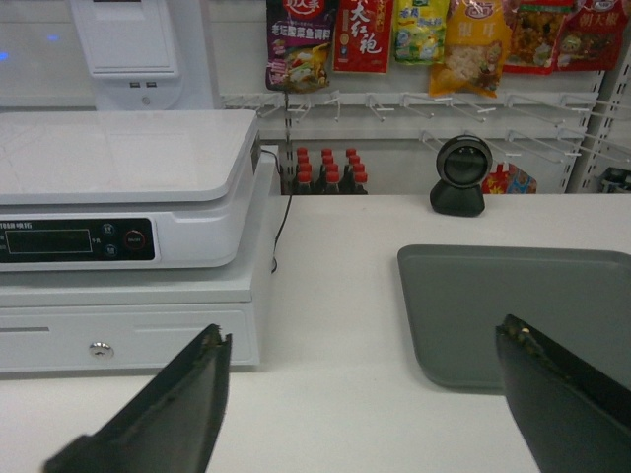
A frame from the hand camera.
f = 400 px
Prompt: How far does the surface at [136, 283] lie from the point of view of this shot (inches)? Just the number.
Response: 13.6

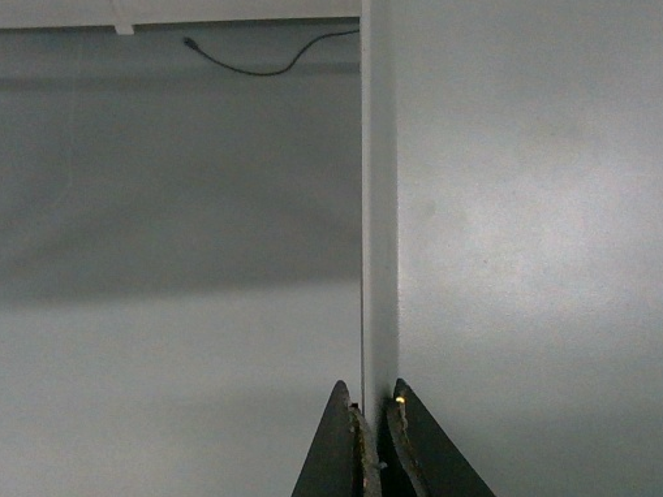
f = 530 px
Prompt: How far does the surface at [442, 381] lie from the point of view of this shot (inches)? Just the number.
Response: 4.3

